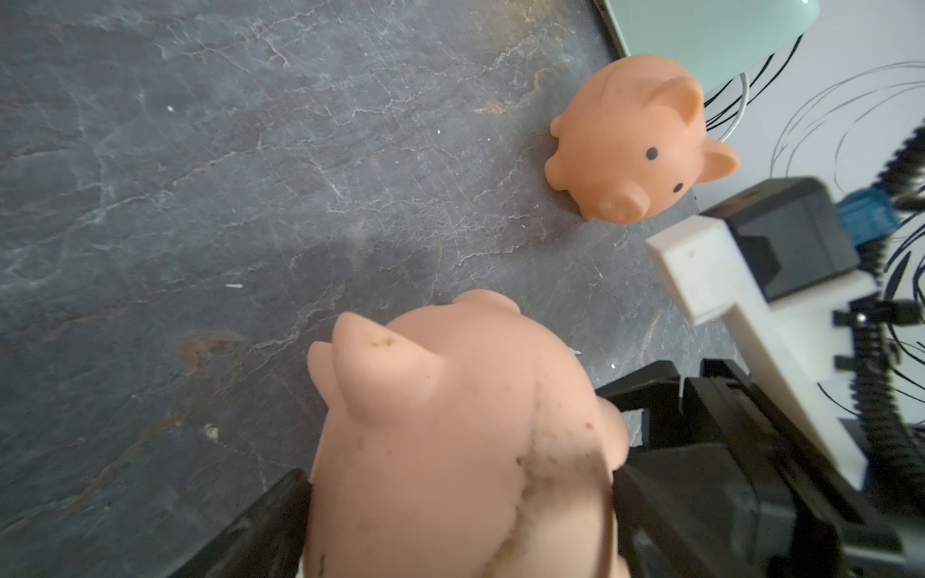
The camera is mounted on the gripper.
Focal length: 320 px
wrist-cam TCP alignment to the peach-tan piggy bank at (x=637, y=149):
Right: 11.8 centimeters, up: 7.0 centimeters.
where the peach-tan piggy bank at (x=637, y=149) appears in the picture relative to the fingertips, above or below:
Above.
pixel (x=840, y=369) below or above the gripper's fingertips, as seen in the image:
Above.
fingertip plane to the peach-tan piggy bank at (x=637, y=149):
16.8 centimeters.
